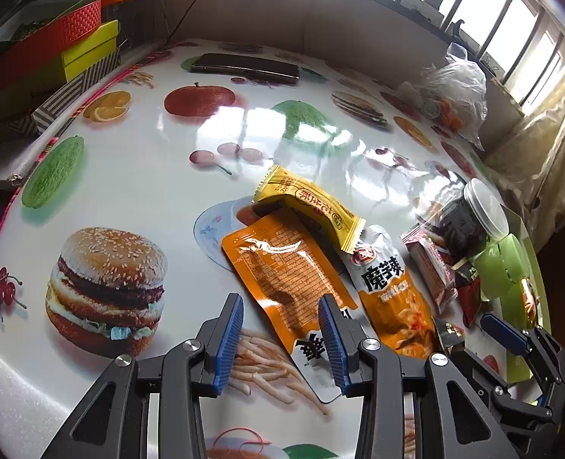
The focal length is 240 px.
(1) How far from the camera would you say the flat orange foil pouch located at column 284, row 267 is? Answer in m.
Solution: About 0.140 m
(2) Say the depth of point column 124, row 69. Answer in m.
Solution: About 0.256 m
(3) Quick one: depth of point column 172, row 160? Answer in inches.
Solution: About 6.8 in
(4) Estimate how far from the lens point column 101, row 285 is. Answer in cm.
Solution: About 11.1 cm
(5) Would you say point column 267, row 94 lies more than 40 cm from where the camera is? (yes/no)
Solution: No
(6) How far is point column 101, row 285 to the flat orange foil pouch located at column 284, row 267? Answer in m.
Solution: About 0.118 m
